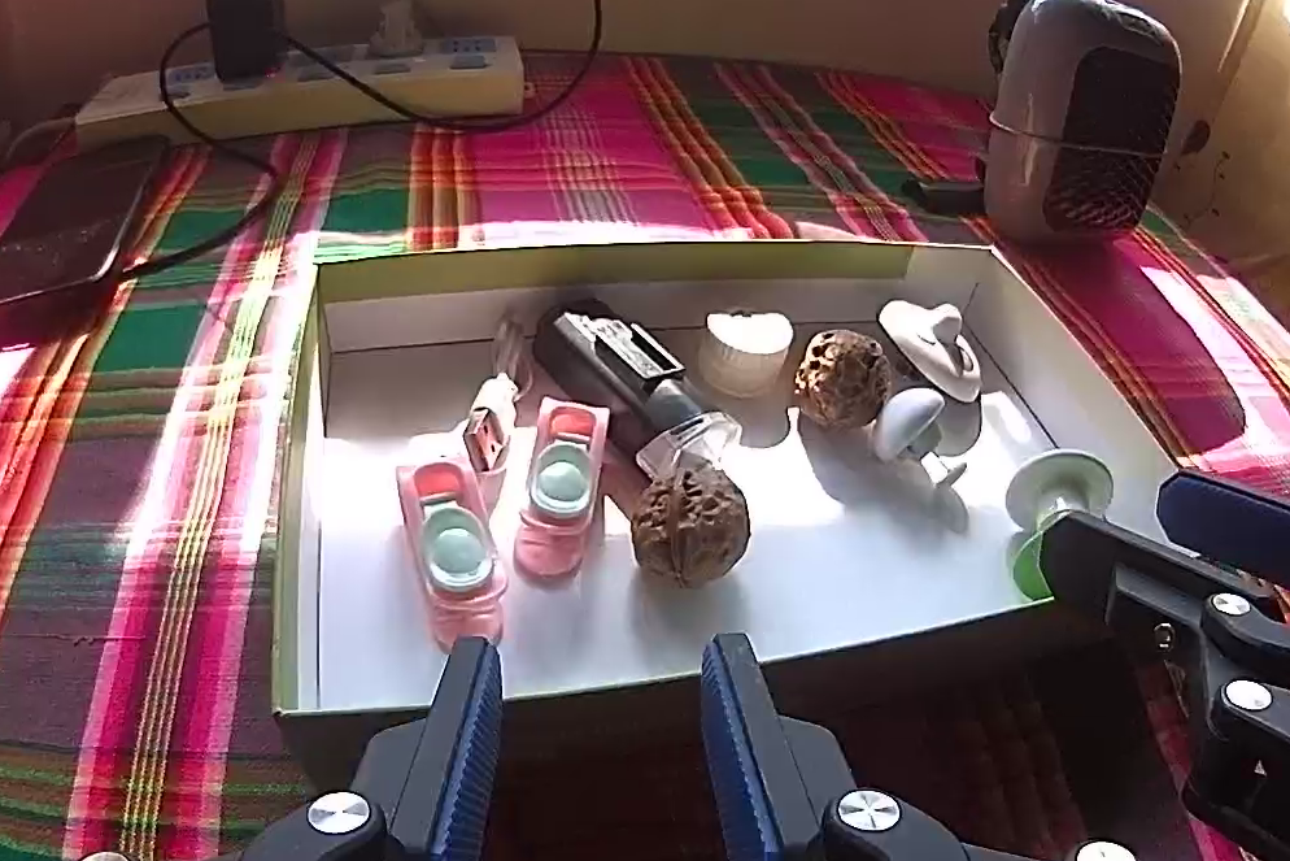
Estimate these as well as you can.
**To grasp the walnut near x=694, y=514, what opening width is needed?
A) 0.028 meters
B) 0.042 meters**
A)

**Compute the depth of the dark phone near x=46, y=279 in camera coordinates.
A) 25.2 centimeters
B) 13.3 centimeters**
A)

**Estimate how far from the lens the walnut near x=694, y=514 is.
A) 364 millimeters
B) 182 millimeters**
B)

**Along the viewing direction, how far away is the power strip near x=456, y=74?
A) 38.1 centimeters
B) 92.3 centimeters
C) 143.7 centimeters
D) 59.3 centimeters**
A)

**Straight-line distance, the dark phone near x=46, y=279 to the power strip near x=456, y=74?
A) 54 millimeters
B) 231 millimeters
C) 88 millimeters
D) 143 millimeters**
B)

